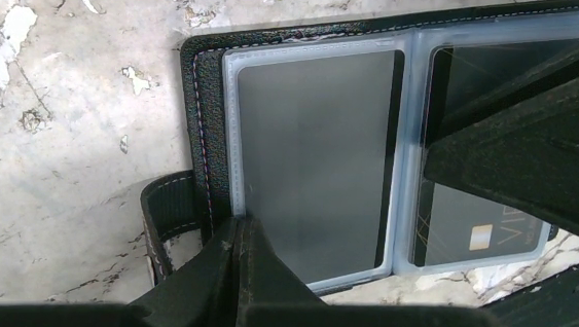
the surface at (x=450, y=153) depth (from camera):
13.7 cm
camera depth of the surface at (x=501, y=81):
16.0 cm
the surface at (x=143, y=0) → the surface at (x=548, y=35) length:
13.6 cm
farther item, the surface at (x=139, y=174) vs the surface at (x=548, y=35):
The surface at (x=548, y=35)
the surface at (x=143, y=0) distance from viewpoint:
11.7 cm
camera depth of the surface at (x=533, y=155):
12.5 cm
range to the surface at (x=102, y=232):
13.6 cm
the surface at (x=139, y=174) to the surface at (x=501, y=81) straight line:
12.7 cm
